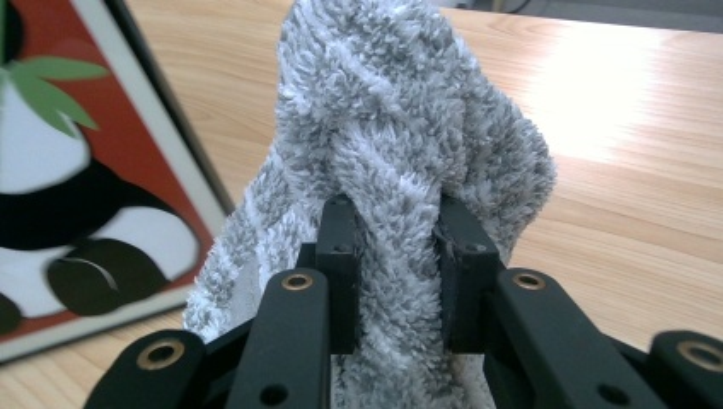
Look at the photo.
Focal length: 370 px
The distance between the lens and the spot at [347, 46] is 8.7 centimeters.
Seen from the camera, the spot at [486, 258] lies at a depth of 7.4 centimeters.
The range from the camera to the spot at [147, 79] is 13.8 centimeters.
